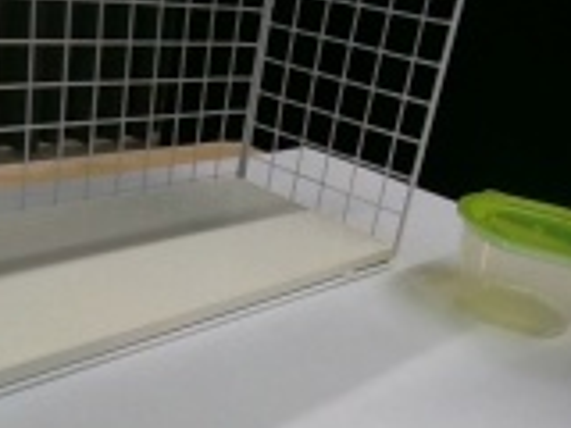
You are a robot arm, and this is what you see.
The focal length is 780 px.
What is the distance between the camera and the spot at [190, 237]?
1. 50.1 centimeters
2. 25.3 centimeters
1
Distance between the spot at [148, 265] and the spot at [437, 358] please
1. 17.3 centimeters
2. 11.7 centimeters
1
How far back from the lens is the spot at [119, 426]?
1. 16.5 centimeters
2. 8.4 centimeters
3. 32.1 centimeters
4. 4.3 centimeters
3
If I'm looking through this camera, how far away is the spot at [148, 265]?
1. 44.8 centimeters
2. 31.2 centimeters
1
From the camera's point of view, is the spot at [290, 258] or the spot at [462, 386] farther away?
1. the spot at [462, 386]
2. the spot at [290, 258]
2
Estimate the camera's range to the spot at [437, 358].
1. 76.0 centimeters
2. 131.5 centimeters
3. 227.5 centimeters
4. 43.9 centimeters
4
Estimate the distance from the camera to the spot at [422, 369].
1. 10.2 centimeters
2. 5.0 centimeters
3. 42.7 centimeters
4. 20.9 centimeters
3
